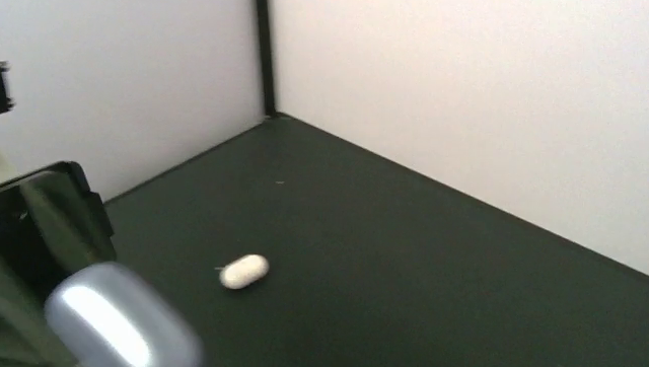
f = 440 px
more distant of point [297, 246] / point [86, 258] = point [297, 246]
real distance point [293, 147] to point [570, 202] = 20 inches
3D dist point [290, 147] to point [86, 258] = 30 inches
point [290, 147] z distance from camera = 36 inches
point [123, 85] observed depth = 31 inches
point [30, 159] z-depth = 28 inches
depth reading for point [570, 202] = 28 inches
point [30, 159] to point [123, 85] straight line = 8 inches
